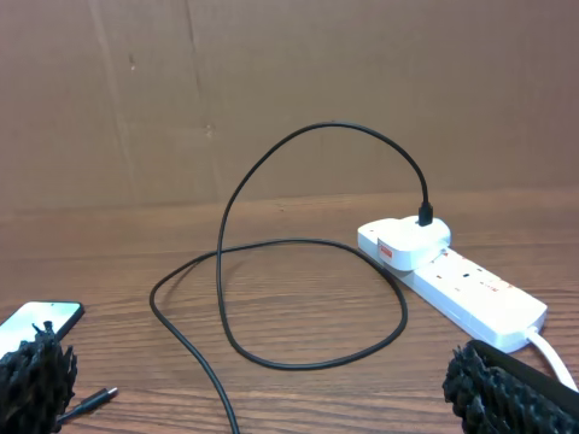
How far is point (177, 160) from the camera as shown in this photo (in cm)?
63.0

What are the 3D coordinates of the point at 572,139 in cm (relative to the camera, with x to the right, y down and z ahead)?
(40.7, -11.2, 57.9)

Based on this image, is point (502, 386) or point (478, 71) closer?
point (502, 386)

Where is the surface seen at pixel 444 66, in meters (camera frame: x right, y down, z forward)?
(0.214, -0.208, 0.548)

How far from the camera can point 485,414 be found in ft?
0.286

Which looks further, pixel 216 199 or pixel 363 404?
pixel 216 199

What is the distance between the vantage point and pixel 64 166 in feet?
2.122

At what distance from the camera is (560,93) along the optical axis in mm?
554

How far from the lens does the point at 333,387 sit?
303 millimetres

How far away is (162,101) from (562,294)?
55.9cm

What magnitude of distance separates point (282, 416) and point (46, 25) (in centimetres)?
61.6

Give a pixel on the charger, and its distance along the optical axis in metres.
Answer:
(333, 124), 0.575 metres

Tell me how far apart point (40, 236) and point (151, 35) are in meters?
0.349

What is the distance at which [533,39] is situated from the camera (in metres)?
0.527

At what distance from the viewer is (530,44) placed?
530 millimetres

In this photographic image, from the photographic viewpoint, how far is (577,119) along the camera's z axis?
56.7cm

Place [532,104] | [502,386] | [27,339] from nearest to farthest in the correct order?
[502,386] → [27,339] → [532,104]

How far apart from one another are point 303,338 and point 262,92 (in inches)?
14.67
